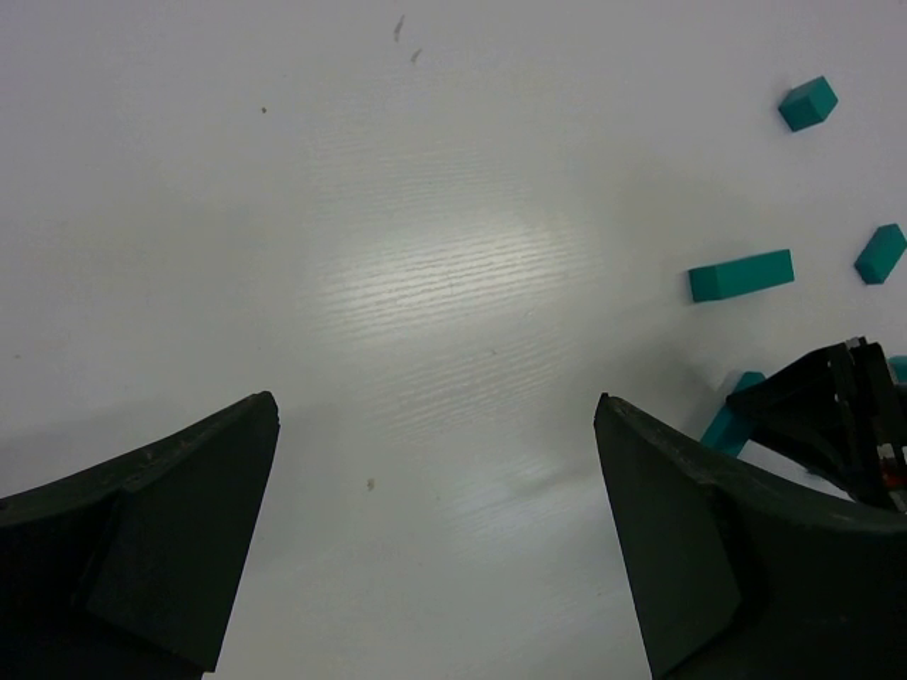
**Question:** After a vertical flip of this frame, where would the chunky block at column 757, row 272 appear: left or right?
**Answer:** Right

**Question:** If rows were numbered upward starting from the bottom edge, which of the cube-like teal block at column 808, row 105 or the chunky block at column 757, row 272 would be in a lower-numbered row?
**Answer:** The chunky block

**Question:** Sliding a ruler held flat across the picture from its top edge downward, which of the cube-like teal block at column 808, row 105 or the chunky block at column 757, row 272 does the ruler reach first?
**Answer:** The cube-like teal block

